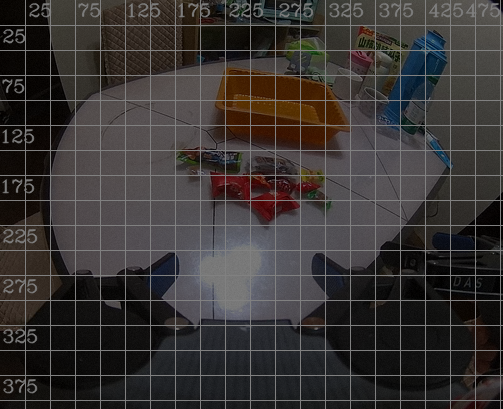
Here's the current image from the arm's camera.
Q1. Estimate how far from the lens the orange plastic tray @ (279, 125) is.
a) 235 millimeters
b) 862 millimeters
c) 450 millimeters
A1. c

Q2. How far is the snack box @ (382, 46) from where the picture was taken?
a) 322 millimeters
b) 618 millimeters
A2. b

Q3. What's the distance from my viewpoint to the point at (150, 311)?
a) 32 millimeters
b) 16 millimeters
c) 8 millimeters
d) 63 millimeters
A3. d

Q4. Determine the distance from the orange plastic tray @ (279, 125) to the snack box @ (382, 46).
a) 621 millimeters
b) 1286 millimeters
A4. a

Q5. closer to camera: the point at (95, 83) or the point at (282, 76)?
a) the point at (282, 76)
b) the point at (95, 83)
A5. a

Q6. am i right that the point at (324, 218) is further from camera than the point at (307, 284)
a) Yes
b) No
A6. a

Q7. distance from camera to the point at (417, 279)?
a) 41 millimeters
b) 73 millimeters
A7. b

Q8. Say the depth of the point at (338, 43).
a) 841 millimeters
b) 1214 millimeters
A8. b

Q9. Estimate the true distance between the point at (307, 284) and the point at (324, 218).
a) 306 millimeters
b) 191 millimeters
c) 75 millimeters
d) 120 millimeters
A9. d

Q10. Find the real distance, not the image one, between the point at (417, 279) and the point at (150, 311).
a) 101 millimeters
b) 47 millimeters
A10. a

